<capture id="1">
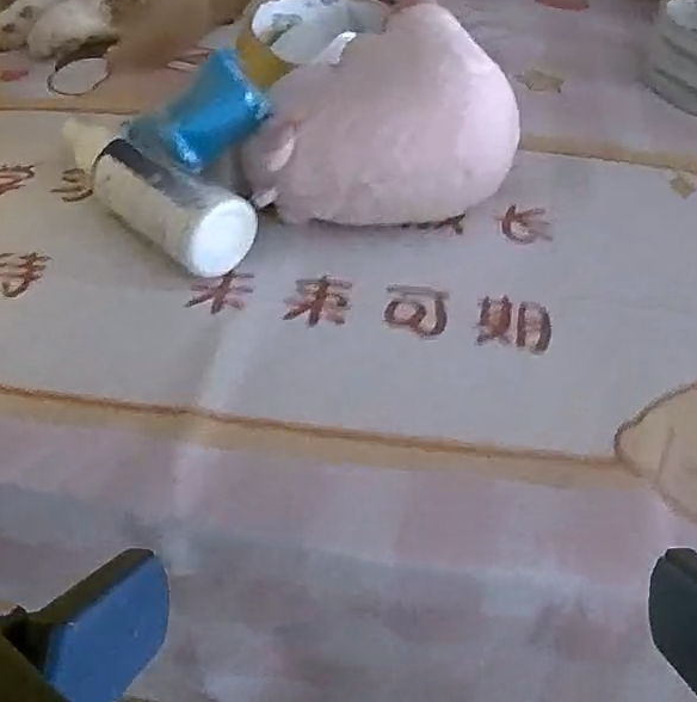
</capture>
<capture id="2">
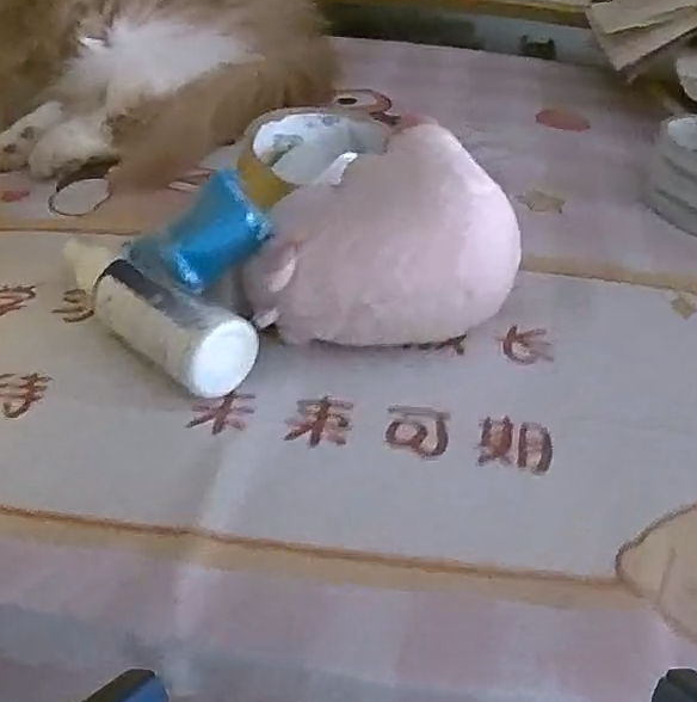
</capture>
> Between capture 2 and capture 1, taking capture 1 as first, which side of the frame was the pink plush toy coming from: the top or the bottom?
the top
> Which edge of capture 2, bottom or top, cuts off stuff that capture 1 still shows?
bottom
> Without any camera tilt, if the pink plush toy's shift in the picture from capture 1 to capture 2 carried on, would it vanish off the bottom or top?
bottom
